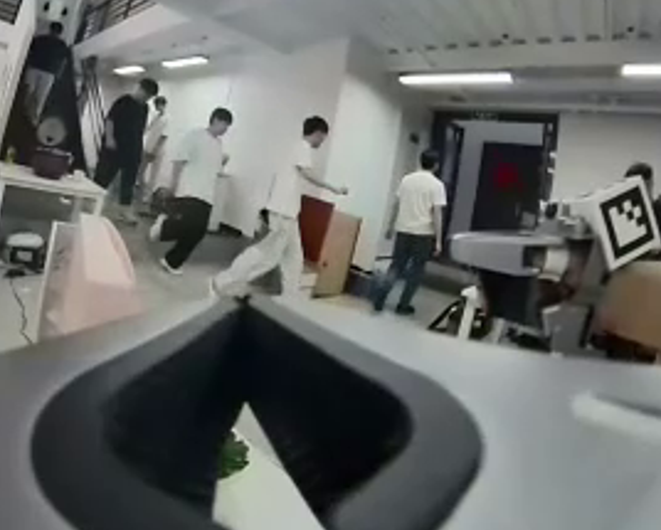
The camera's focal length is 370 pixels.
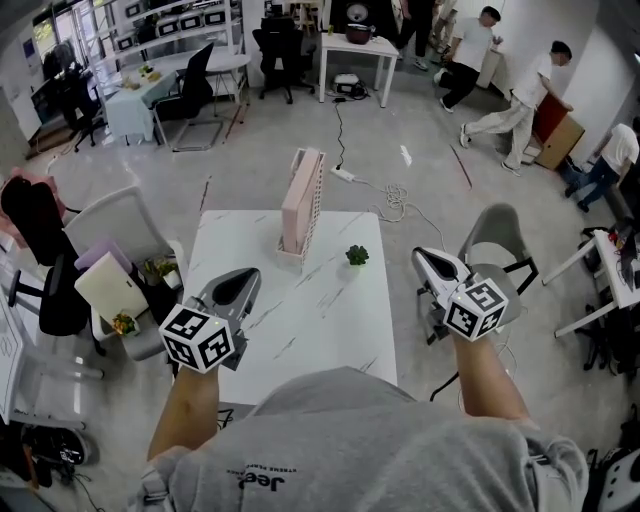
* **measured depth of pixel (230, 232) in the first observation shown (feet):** 14.8
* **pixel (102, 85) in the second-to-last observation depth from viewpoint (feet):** 15.9
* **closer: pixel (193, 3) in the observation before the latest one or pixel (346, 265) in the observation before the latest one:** pixel (193, 3) in the observation before the latest one
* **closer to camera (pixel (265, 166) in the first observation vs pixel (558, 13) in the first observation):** pixel (558, 13) in the first observation
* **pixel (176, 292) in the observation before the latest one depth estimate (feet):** 10.0
